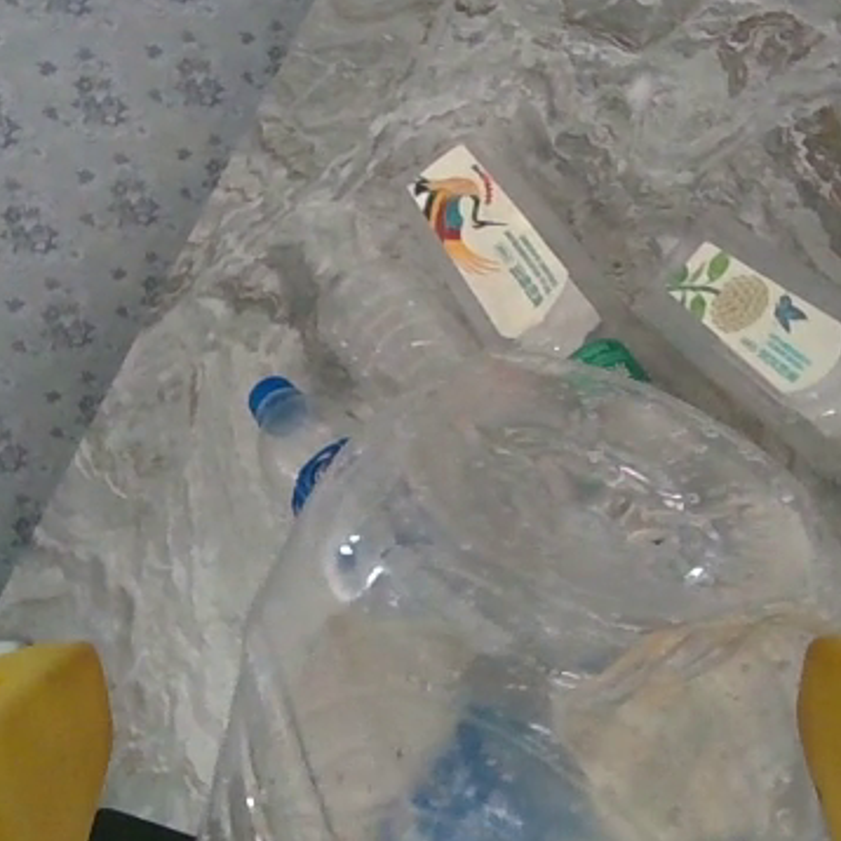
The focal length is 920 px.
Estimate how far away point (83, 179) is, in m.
0.732
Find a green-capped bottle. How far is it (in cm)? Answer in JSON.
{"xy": [835, 381], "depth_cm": 32.1}
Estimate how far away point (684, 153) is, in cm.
47.0
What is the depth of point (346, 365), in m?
0.569
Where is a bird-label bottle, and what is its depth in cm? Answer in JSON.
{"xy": [489, 247], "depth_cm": 44.9}
